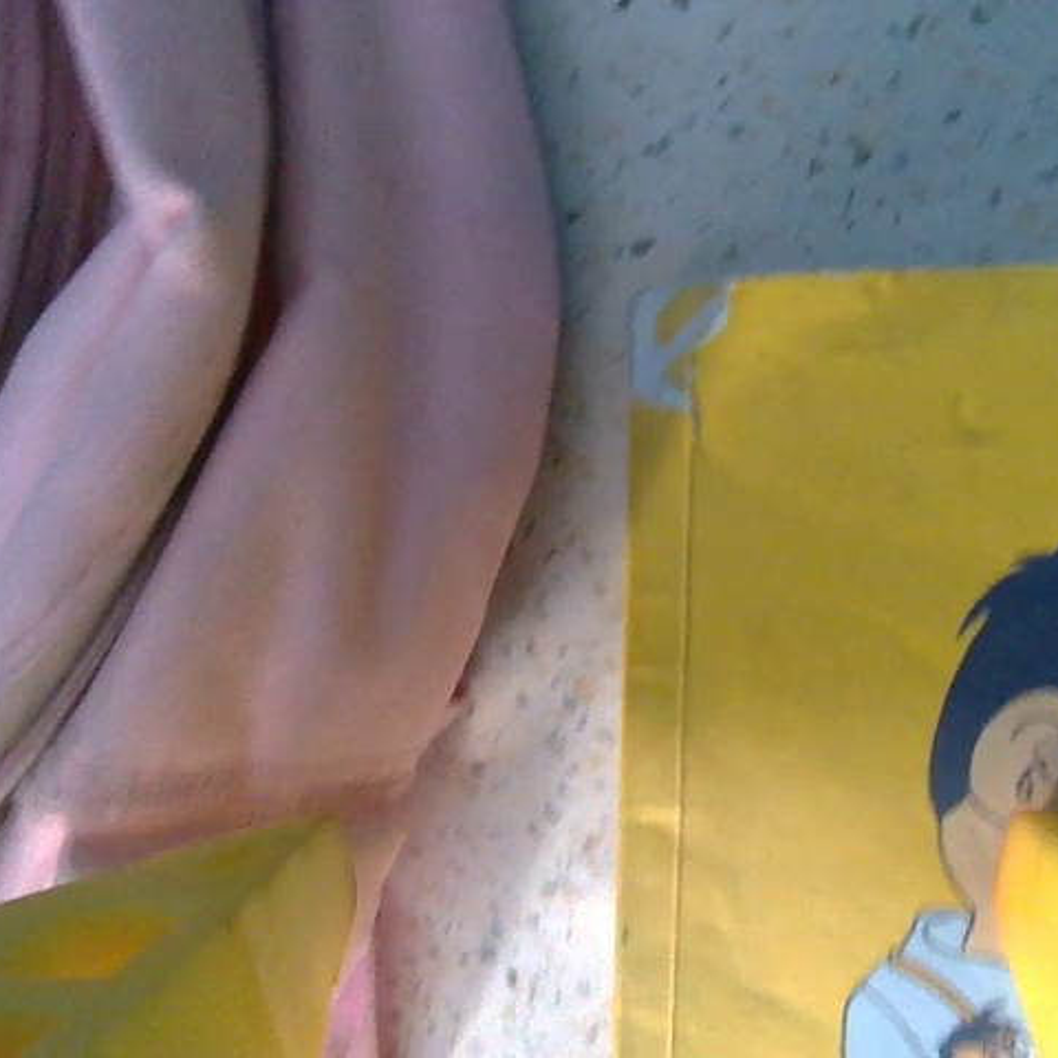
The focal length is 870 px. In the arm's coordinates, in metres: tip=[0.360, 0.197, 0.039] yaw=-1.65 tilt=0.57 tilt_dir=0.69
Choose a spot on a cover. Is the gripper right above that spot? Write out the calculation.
Cover: pixel (900, 640)
Going straight down, the gripper lands at: (719, 812)
Offset right in the picture ≈ 0.021 m
Offset up in the picture ≈ 0.023 m
Picture right, in the arm's axes = (cos(yaw), sin(yaw)) = (cos(-1.65), sin(-1.65)) = (-0.079, -0.997)
Picture up, in the arm's axes = (-sin(yaw), cos(yaw)) = (0.997, -0.079)
Move = offset right × picture right + offset up × picture up = 0.021 × (-0.079, -0.997) + 0.023 × (0.997, -0.079) = (0.021, -0.023) m
New position = tip + move = (0.360, 0.197) + (0.021, -0.023) = (0.381, 0.174) m
Length of the move = √(0.021² + (-0.023)²) = 0.031 m
Lined up (within 0.02 m)? 0.031 ≥ 0.02, so no
